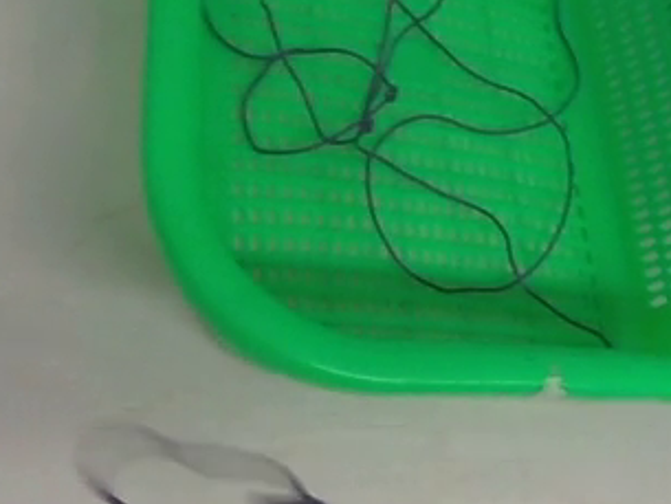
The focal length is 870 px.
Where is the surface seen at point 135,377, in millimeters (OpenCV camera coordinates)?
(-70, 44, 302)

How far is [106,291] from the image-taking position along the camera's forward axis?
1.025ft

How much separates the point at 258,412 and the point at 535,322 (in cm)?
13.1

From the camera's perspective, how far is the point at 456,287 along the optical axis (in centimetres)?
36.2

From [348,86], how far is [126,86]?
9.5 centimetres

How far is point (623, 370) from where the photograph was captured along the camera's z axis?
0.25 meters

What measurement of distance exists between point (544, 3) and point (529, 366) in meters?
0.27

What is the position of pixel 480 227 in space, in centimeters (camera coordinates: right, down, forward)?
(6.4, -1.0, 38.1)

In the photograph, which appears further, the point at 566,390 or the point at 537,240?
the point at 537,240

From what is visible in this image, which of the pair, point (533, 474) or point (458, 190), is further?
point (458, 190)

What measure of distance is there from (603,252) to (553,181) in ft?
0.13

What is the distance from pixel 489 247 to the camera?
0.38 meters

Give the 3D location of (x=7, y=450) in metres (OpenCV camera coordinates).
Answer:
(-0.106, 0.064, 0.276)

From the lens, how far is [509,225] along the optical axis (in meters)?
0.39

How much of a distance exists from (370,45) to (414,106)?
0.04 m

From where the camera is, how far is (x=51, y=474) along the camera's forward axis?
0.28 metres

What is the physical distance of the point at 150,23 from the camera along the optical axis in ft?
0.82

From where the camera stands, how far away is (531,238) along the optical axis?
38.9 centimetres

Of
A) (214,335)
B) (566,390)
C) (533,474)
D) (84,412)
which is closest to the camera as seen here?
(566,390)

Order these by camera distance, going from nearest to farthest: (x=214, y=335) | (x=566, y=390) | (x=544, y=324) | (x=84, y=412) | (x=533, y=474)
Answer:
1. (x=566, y=390)
2. (x=84, y=412)
3. (x=214, y=335)
4. (x=533, y=474)
5. (x=544, y=324)

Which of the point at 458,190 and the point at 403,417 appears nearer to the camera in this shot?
the point at 403,417

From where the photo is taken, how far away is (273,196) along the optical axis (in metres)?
0.35

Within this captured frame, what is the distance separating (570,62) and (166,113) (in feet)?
0.89
